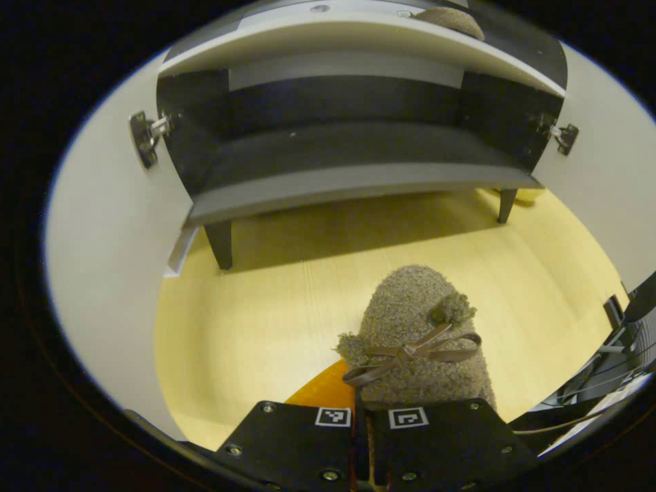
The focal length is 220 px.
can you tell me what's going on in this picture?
a gripper is by a fuzzy brown slipper with a bow, in front of an empty dark cabinet with its doors open, and part of another fuzzy brown item is visible on top.
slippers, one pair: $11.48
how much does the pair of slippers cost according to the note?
the pair costs $11.48.
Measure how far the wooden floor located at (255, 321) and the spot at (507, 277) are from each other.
28.8 centimeters
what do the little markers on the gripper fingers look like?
they're black and white square patterns, a bit like simple qr codes.
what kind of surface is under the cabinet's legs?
a light yellowish wood-look surface
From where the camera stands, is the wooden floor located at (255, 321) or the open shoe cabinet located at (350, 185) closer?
the open shoe cabinet
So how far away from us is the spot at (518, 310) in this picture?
16.1 centimeters
